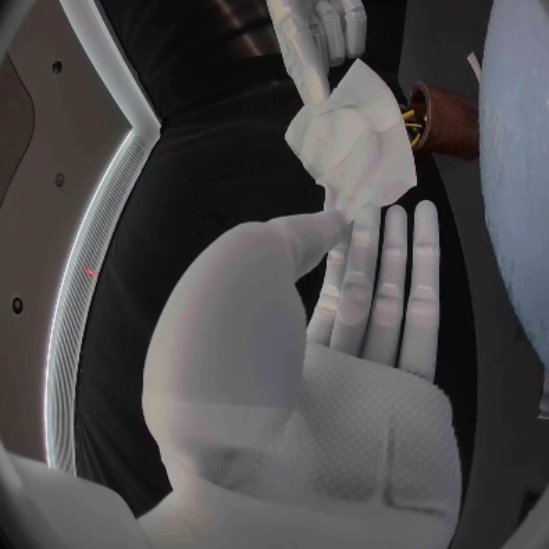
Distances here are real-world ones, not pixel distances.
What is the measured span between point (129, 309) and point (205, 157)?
2.497 ft

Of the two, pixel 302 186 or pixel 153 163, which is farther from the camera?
pixel 153 163

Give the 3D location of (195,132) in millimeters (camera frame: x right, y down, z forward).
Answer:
(-526, -720, 1016)

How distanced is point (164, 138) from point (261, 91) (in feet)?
2.590

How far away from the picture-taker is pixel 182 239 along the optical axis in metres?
0.807

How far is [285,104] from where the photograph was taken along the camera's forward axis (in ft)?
2.760

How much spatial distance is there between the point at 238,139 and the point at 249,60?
42.9 centimetres

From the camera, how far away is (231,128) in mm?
911

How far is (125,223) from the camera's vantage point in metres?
1.005

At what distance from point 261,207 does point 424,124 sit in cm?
60.4

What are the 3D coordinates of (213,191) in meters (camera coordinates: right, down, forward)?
(-0.292, -0.310, 0.824)

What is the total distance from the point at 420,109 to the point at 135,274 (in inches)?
47.33

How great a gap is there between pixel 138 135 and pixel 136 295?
0.953 m

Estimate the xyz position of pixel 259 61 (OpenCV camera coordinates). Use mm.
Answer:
(-107, -969, 796)

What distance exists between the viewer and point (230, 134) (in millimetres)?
901

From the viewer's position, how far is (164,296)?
2.508ft

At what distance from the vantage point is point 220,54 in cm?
77.1

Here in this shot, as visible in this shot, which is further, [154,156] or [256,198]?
[154,156]

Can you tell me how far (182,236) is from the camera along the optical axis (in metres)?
0.811

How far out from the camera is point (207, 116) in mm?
1023

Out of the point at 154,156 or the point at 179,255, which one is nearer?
the point at 179,255
